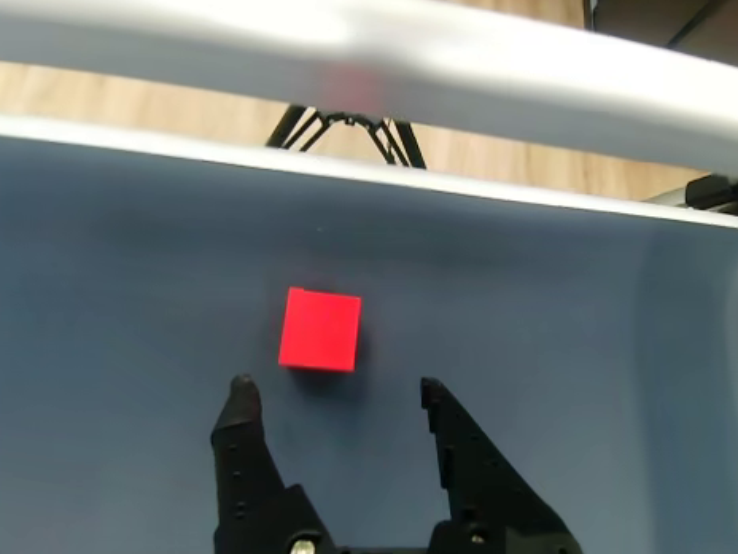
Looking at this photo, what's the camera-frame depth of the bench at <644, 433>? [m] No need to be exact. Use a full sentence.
The bench at <644, 433> appears at a camera distance of 0.19 m.
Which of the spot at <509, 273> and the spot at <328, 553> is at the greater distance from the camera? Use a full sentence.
For the spot at <509, 273> versus the spot at <328, 553>, the deeper object is the spot at <509, 273>.
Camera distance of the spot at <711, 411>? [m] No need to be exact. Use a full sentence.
From the viewpoint of this photo, the spot at <711, 411> is 0.20 m away.
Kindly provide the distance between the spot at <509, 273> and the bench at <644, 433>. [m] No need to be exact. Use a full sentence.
The direct distance between the spot at <509, 273> and the bench at <644, 433> works out to 0.11 m.
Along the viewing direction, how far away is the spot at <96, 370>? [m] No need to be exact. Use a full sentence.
Looking through the camera, the spot at <96, 370> is about 0.18 m away.
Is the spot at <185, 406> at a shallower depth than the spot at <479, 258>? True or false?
True.
